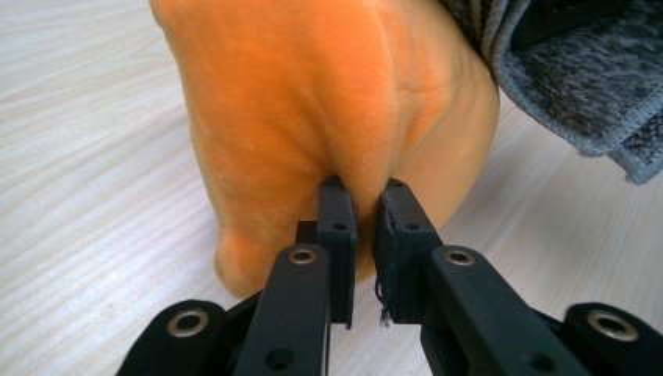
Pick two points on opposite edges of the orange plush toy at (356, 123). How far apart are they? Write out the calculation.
Actual size: about 10.7 cm
Edge pixels: (196, 148), (496, 103)
Apparent size = sqrt((496 - 196)^2 + (148 - 103)^2) = 303 px
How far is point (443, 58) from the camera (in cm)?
10.8
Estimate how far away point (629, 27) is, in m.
0.105
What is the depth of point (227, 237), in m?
0.118
